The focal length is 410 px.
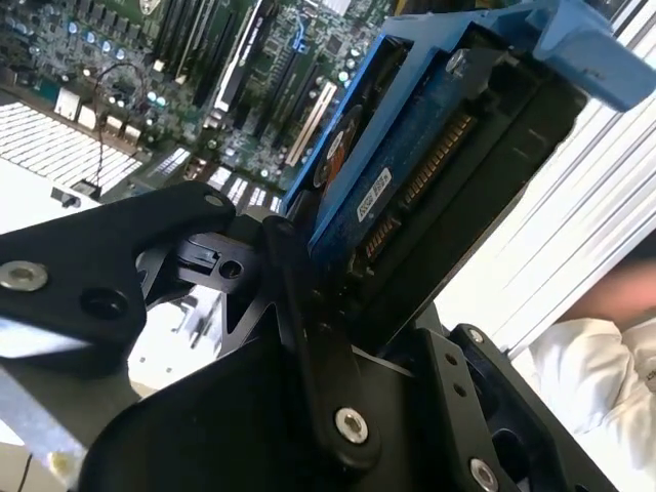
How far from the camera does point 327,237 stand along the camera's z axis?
116mm

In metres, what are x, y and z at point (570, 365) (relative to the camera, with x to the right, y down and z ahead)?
(0.398, 0.196, 0.657)

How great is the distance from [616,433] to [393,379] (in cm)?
69.4

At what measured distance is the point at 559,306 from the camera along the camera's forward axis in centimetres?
52.3

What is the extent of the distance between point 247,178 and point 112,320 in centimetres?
35.9

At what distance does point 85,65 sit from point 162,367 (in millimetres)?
406

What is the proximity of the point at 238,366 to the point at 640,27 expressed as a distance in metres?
0.470

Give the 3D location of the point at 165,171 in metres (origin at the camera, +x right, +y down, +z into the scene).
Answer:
(-0.136, -0.062, 0.340)

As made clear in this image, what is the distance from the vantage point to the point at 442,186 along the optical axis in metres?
0.088

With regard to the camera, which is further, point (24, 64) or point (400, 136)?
point (24, 64)

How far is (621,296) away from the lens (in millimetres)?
649

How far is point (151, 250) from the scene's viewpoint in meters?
0.088

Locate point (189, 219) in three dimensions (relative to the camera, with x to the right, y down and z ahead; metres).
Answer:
(-0.032, -0.006, 0.094)

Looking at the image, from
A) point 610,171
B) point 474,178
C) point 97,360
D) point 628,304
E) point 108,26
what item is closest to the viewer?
point 97,360

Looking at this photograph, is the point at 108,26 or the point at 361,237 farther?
the point at 108,26

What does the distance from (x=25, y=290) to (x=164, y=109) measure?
362 millimetres

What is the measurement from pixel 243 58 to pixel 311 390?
289mm

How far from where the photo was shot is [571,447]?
3.50 inches

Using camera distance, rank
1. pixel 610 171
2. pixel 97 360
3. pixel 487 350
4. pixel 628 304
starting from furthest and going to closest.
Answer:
pixel 628 304 > pixel 610 171 > pixel 487 350 > pixel 97 360

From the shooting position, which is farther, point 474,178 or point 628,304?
point 628,304

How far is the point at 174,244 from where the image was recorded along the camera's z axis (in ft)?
0.312

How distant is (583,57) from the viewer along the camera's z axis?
70 millimetres

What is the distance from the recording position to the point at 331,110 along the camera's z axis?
37.9 centimetres
